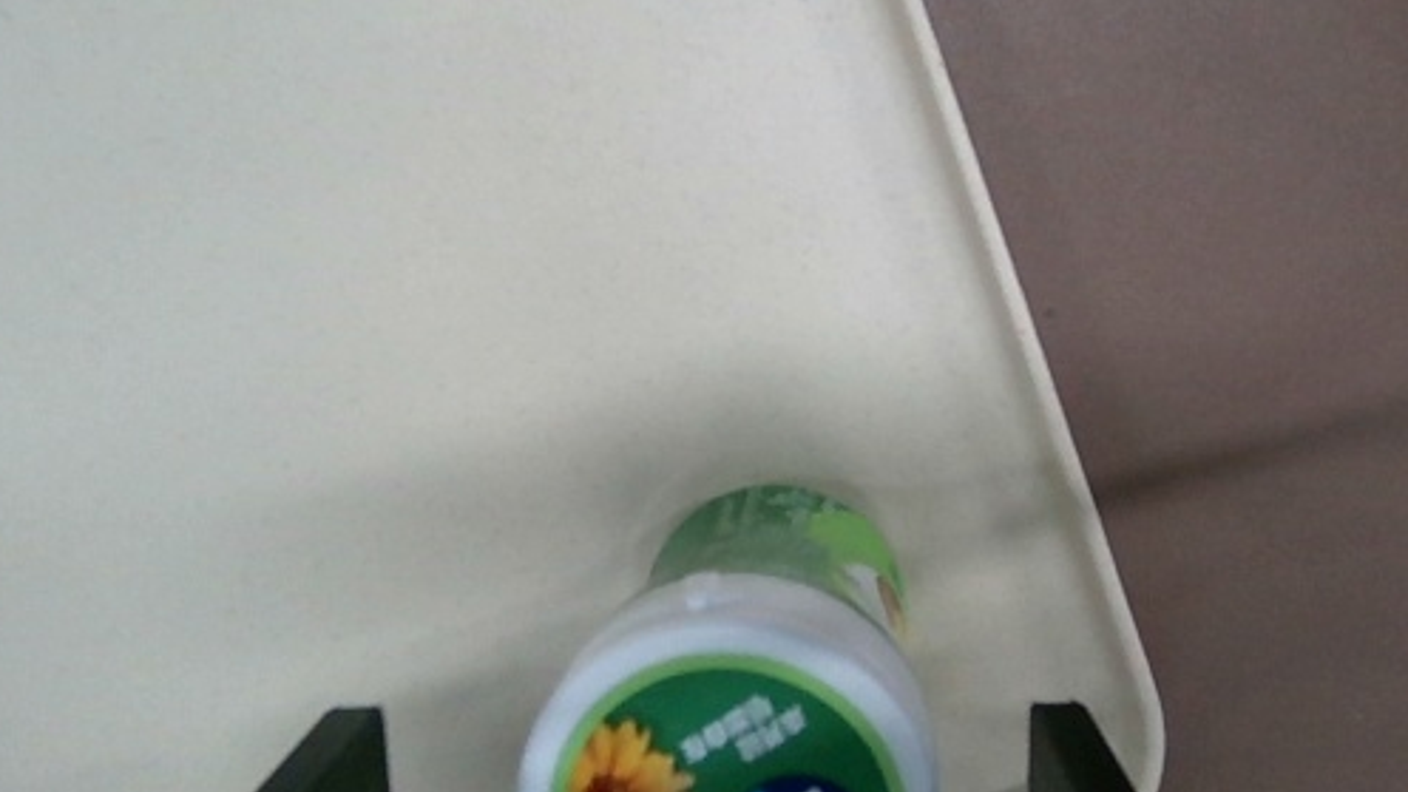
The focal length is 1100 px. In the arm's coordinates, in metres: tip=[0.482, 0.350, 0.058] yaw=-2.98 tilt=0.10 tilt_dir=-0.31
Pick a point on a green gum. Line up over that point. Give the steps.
Green gum: pixel (733, 776)
Going straight down, the gripper lands at: (718, 715)
Gap right in the picture ≈ 0.005 m
Gap up in the picture ≈ -0.002 m
Picture right, in the arm's axes = (cos(yaw), sin(yaw)) = (cos(-2.98), sin(-2.98)) = (-0.987, -0.161)
Picture up, in the arm's axes = (-sin(yaw), cos(yaw)) = (0.161, -0.987)
Move = gap right · picture right + gap up · picture up = 0.005 · (-0.987, -0.161) + (-0.002) · (0.161, -0.987) = (-0.005, 0.001) m
Target = tip + move = (0.482, 0.350) + (-0.005, 0.001) = (0.477, 0.351) m
Length of the move = √((-0.005)² + 0.001²) = 0.005 m
Lined up already (within 0.02 m)? 0.005 < 0.02, so yes
